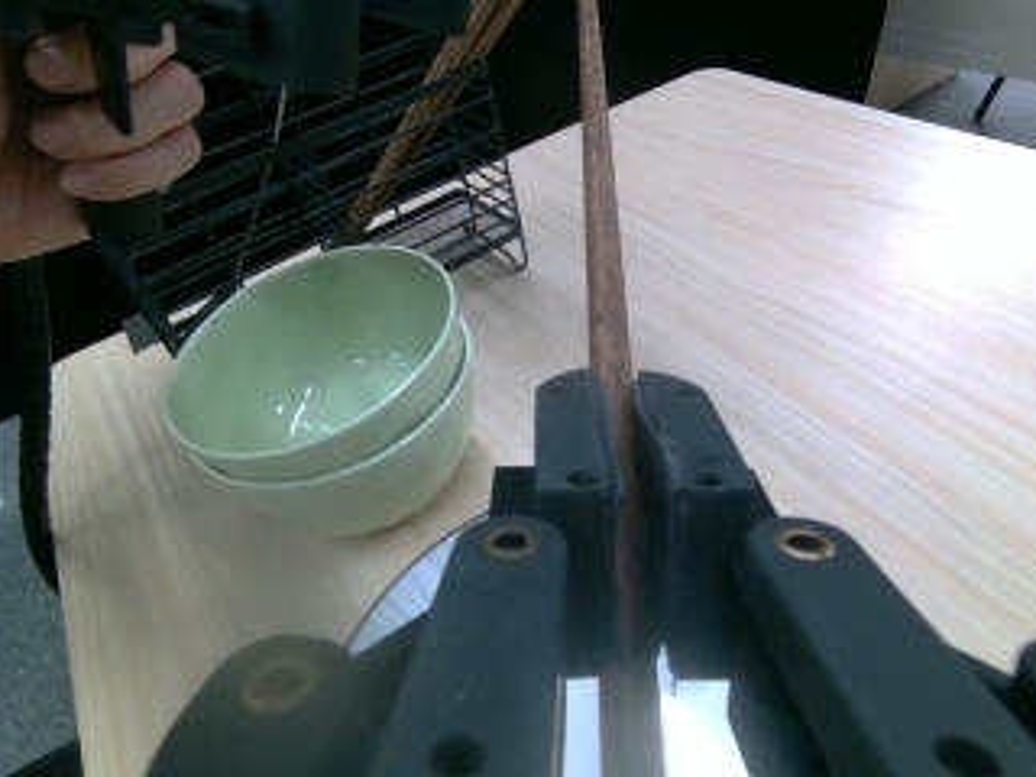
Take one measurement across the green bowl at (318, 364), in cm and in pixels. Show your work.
Real size ≈ 11.9 cm
Opposite edges: (169, 425), (455, 311)
Size in the image = √((455 - 169)² + (425 - 311)²) = 308 px
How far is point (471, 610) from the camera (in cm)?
6.0
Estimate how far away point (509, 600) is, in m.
0.061
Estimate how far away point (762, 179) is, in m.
0.480
